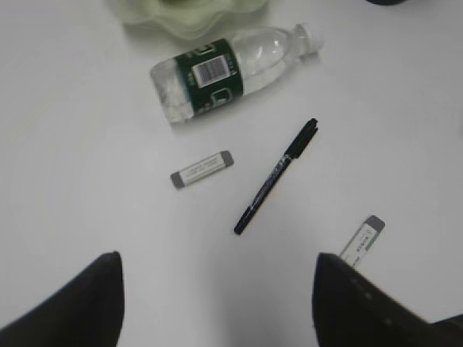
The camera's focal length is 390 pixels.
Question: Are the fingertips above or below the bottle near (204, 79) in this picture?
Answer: below

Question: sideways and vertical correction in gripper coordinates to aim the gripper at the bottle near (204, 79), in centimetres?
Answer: left by 0.9 / up by 3.0

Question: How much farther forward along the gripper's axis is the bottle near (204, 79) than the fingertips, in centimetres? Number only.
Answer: 27.1

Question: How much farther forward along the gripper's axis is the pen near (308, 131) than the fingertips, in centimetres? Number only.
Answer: 28.8

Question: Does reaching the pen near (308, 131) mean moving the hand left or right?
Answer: right

